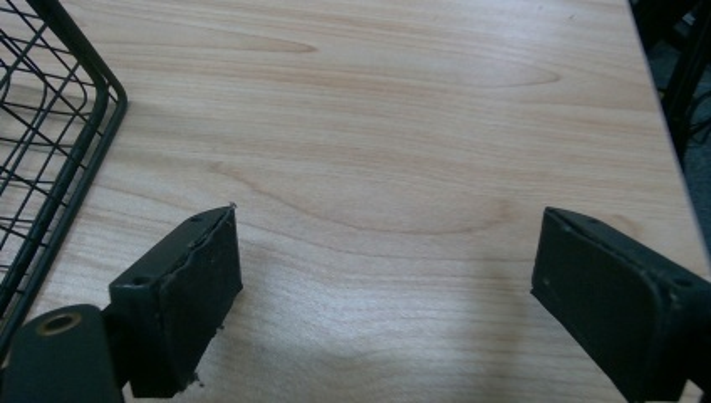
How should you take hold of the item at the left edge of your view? Grip its thick rim gently.
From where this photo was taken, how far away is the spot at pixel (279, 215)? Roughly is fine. 11 centimetres, roughly.
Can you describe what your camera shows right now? Two dark gripper fingers are open over a mostly bare wood-grain tabletop, with part of a black wire mesh basket at the left.
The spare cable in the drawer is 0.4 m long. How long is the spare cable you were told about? The spare cable is 0.4 m long.
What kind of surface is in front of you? It is a light tabletop with a wood-grain pattern.
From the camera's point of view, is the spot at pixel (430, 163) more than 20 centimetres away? no
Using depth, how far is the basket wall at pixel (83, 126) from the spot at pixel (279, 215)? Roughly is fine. That's roughly 7 centimetres.
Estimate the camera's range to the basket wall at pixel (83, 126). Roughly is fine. Looks like 11 centimetres.
